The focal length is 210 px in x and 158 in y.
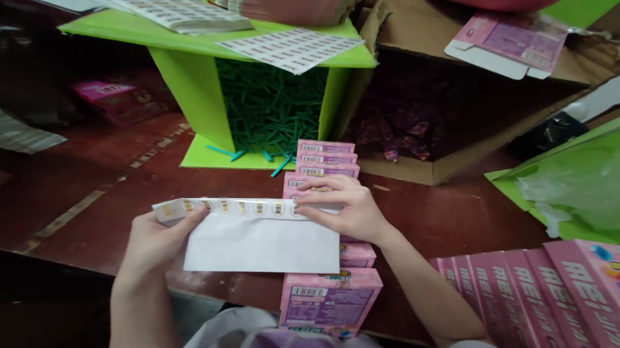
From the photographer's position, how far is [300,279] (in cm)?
26.5

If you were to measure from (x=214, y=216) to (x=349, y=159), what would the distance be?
30.3 cm

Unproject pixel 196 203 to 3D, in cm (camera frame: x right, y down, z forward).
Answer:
(-14.6, 5.1, 27.1)

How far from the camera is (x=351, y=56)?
1.135ft

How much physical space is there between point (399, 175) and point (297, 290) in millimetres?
507

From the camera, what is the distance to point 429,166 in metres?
0.67

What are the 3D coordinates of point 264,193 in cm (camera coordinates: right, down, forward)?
(-11.9, 7.1, 55.1)

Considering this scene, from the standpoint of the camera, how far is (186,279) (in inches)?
15.38

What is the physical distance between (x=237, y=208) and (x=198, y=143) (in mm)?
482

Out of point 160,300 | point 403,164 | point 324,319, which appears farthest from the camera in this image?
point 403,164

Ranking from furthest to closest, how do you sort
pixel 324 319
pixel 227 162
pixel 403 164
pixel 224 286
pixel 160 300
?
pixel 403 164 → pixel 227 162 → pixel 224 286 → pixel 324 319 → pixel 160 300

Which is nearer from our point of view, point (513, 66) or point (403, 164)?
point (513, 66)

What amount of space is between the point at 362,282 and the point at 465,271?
24.4 centimetres

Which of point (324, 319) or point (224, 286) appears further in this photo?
point (224, 286)

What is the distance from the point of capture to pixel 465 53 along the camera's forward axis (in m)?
0.33

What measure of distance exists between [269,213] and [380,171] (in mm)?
467

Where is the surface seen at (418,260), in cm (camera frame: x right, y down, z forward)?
(13.0, 13.6, 23.5)

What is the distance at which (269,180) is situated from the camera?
1.901ft

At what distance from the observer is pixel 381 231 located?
0.23 metres

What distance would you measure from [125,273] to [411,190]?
0.63m

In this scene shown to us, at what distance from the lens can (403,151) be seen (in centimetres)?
69.2

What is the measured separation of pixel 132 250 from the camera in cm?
23.0
